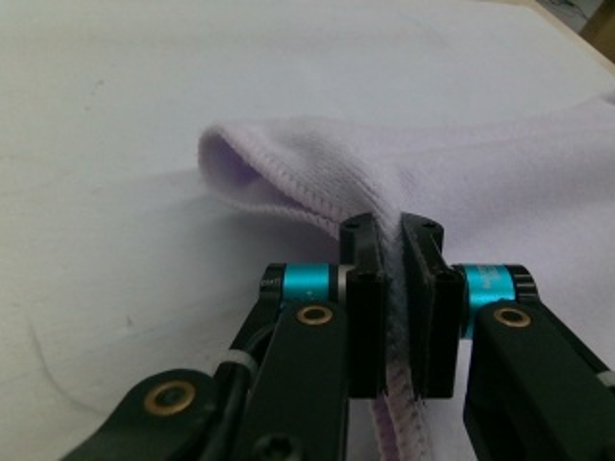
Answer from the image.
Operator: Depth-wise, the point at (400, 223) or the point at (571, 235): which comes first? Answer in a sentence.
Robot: Of the point at (400, 223) and the point at (571, 235), the camera is closer to the point at (400, 223).
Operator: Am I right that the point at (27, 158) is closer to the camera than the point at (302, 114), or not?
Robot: Yes
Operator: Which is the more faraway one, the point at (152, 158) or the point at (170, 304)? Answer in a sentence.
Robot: Of the point at (152, 158) and the point at (170, 304), the one farther from the camera is the point at (152, 158).
